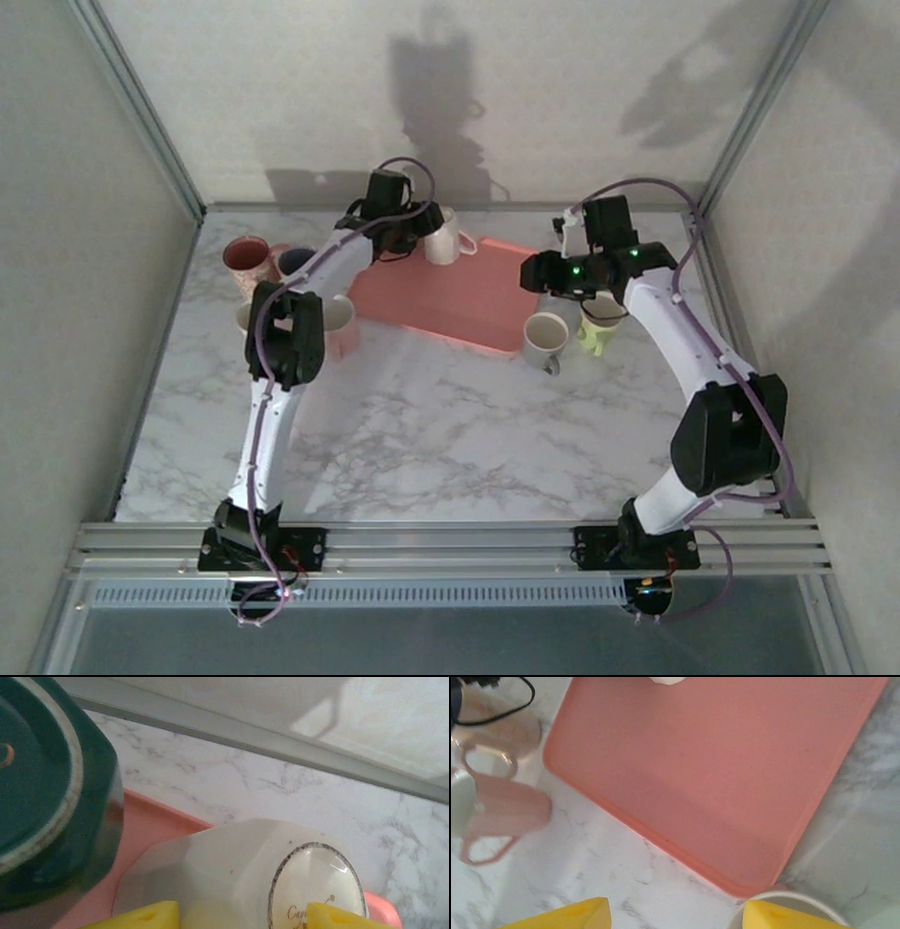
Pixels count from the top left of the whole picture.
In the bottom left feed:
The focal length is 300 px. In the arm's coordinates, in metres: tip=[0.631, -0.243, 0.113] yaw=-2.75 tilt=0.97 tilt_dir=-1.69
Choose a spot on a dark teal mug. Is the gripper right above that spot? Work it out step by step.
Dark teal mug: at (45, 783)
Going straight down, the gripper lands at: (242, 918)
Offset right in the picture ≈ -0.060 m
Offset up in the picture ≈ 0.026 m
Picture right, in the arm's axes = (cos(yaw), sin(yaw)) = (cos(-2.75), sin(-2.75)) = (-0.924, -0.382)
Picture up, in the arm's axes = (-sin(yaw), cos(yaw)) = (0.382, -0.924)
Move = offset right * picture right + offset up * picture up = -0.060 * (-0.924, -0.382) + 0.026 * (0.382, -0.924) = (0.065, -0.001) m
New position = tip + move = (0.631, -0.243) + (0.065, -0.001) = (0.696, -0.244) m
Distance to move = sqrt(0.065^2 + (-0.001)^2) = 0.065 m
Lined up (within 0.02 m)? 0.065 >= 0.02, so no
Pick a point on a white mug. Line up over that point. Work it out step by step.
White mug: at (226, 896)
Going straight down, the gripper lands at: (242, 918)
Offset right in the picture ≈ -0.011 m
Offset up in the picture ≈ 0.007 m
Picture right, in the arm's axes = (cos(yaw), sin(yaw)) = (cos(-2.75), sin(-2.75)) = (-0.924, -0.382)
Picture up, in the arm's axes = (-sin(yaw), cos(yaw)) = (0.382, -0.924)
Move = offset right * picture right + offset up * picture up = -0.011 * (-0.924, -0.382) + 0.007 * (0.382, -0.924) = (0.013, -0.002) m
New position = tip + move = (0.631, -0.243) + (0.013, -0.002) = (0.644, -0.245) m
Distance to move = sqrt(0.013^2 + (-0.002)^2) = 0.013 m
Lined up to begin with (within 0.02 m)? 0.013 < 0.02, so yes
